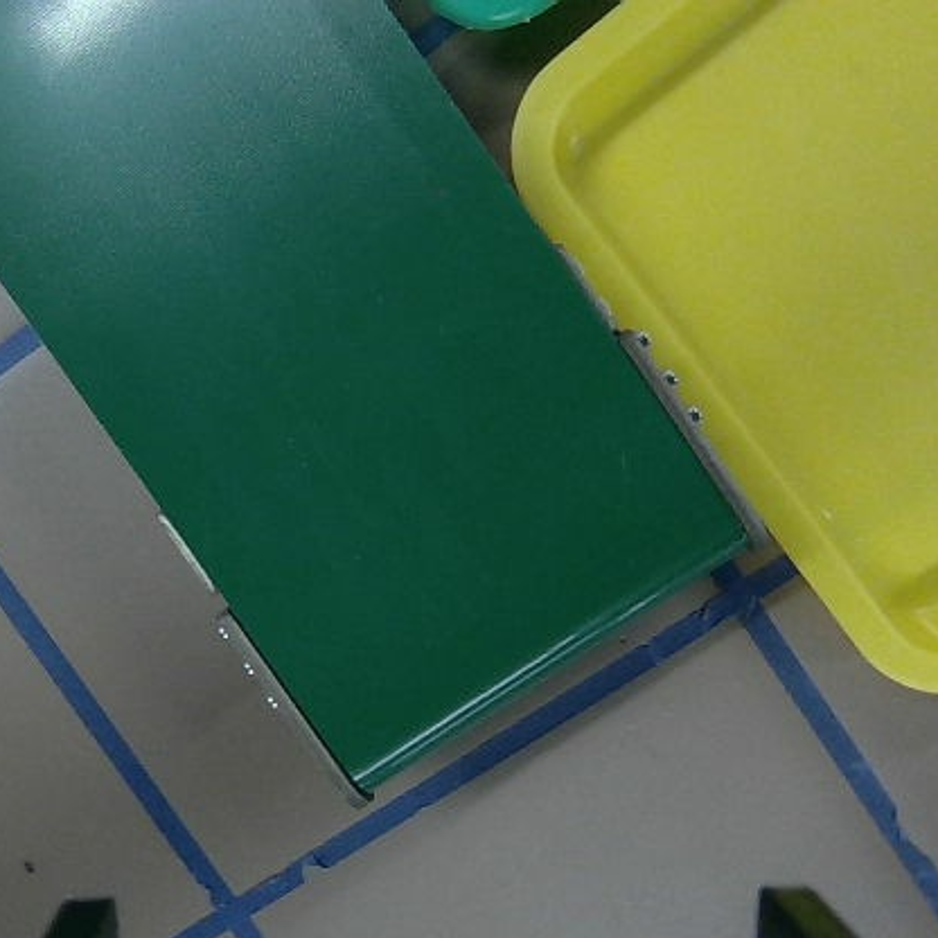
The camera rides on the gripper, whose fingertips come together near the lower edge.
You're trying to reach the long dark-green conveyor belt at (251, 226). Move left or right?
Left

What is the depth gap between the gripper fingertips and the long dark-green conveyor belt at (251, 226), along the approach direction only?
18.5cm

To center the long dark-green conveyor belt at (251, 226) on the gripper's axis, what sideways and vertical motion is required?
Left 4.5cm and up 13.7cm

